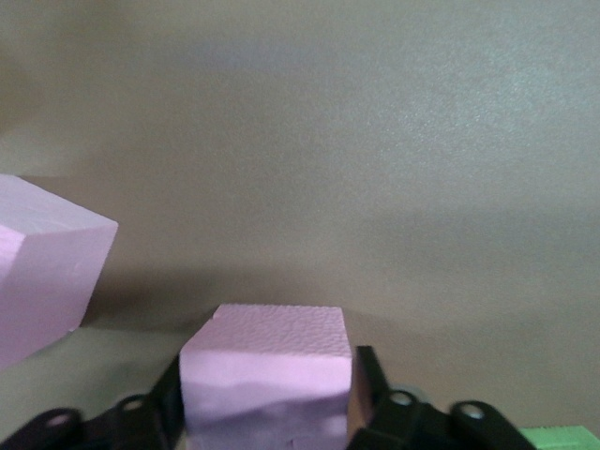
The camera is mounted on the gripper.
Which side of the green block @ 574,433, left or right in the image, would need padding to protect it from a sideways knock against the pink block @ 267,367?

left

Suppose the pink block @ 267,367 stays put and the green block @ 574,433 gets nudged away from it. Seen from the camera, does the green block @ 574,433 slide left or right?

right

